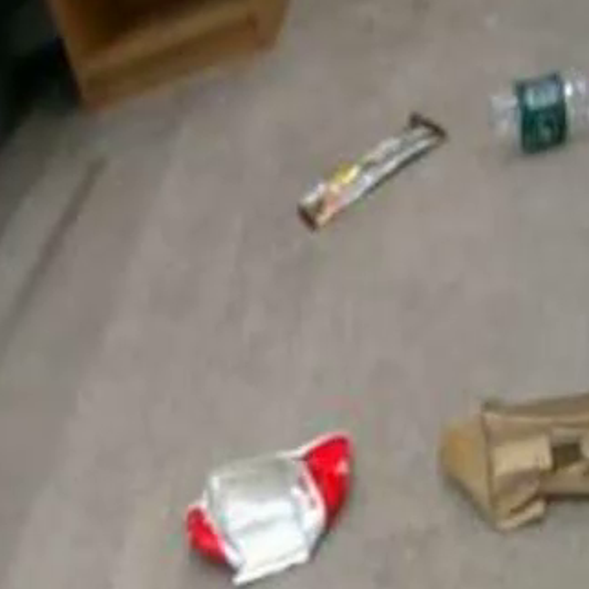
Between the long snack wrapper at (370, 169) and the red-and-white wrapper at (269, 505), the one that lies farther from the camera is the long snack wrapper.
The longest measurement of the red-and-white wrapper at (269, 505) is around fifteen centimetres.
